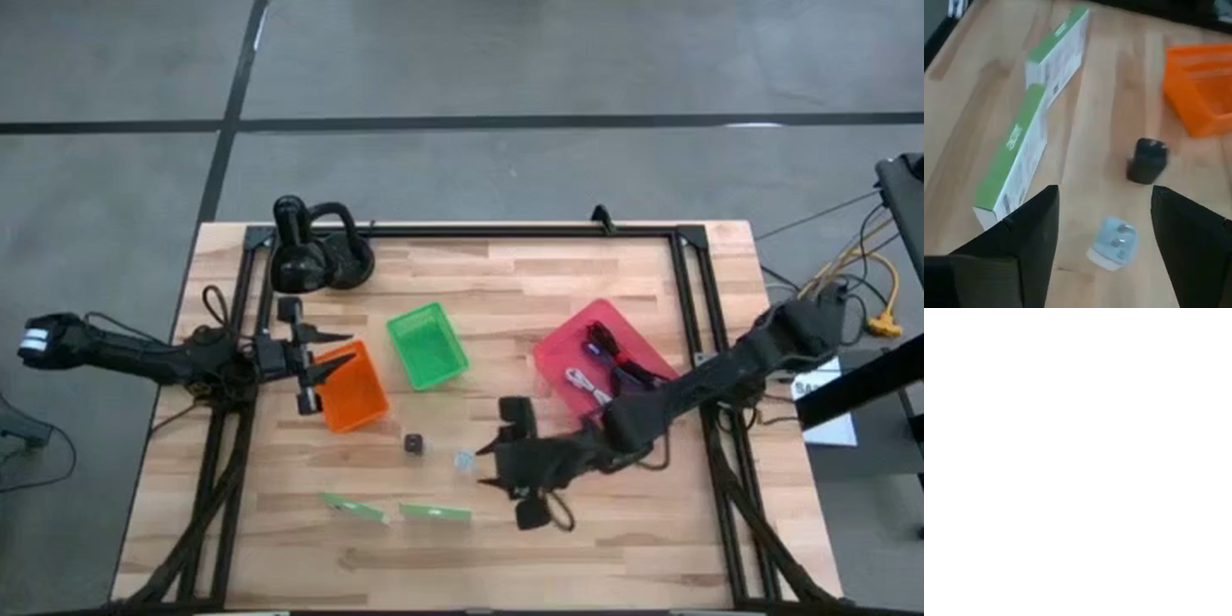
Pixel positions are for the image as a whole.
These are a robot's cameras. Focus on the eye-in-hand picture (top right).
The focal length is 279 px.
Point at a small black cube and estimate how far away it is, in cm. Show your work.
Pixel: (1147, 160)
Endpoints: (1138, 183), (1157, 140)
Span in the image = sqrt((1157 - 1138)^2 + (183 - 140)^2) = 47 px
Actual span: about 4.8 cm
Distance = focal length * actual span / span in the image = 279 * 4.8 / 47 = 28.5 cm
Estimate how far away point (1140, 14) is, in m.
0.483
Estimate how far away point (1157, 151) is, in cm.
27.8
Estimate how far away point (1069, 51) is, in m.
0.322
